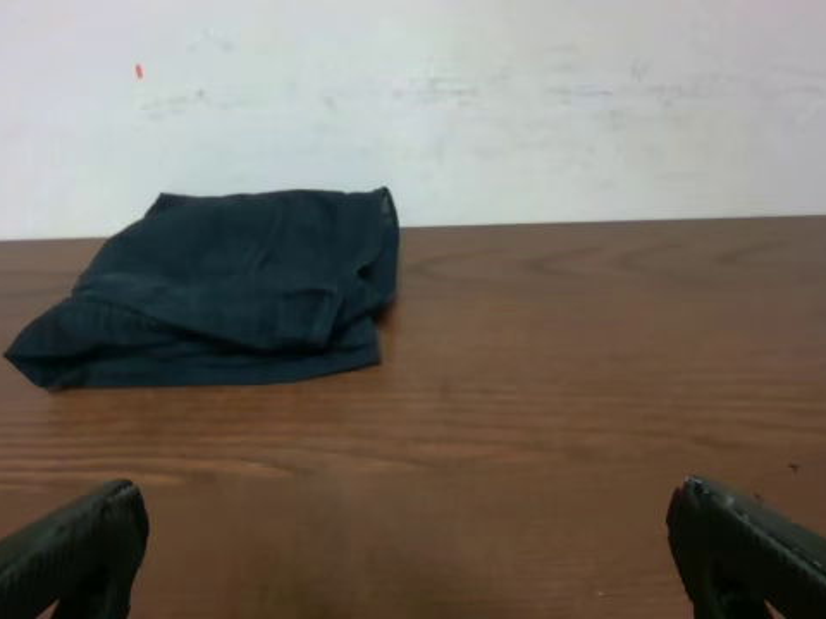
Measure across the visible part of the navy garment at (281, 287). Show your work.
Real span ≈ 23.5 cm
Endpoints: (73, 291), (395, 285)
Apparent span = √((395 − 73)² + (291 − 285)²) = 322 px
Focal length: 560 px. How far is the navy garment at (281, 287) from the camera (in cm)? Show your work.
Depth = focal length × real span / apparent span = 560 × 23.5 / 322 = 40.9 cm
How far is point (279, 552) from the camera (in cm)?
27.4
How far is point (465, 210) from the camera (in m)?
0.606
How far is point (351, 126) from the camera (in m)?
0.554
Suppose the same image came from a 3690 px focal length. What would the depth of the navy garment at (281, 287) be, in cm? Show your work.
Depth = focal length × real span / apparent span = 3690 × 23.5 / 322 = 269.3 cm
